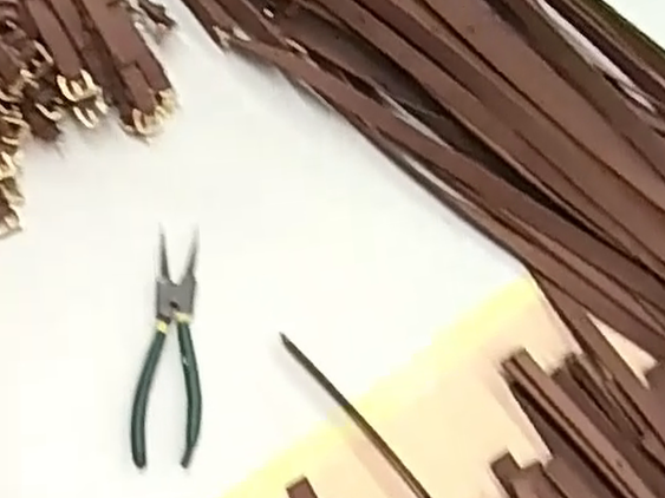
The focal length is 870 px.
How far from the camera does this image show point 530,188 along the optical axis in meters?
0.648

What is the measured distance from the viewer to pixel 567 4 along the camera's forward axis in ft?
2.350

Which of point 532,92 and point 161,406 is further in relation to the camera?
point 532,92

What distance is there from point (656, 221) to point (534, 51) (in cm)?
16.0

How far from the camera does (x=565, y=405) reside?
0.592 meters

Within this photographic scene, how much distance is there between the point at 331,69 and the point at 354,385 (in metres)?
0.252

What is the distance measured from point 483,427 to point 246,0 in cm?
38.3

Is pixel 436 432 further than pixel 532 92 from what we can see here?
No

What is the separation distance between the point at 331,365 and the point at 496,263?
144 millimetres

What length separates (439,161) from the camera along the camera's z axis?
0.660 meters

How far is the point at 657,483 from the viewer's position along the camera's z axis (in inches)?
22.14

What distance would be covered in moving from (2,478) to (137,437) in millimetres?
91

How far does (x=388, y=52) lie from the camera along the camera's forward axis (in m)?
0.677

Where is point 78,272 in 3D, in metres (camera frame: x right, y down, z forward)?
(-0.183, 0.016, 0.621)

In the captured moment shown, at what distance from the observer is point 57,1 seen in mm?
646

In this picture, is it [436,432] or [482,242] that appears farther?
[482,242]

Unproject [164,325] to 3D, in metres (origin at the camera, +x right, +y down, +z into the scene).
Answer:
(-0.118, 0.053, 0.608)

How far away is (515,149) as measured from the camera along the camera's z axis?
0.655m

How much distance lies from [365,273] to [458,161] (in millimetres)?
116

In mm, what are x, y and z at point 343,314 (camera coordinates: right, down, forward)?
(7, 46, 613)

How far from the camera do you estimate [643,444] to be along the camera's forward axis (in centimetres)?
57.3
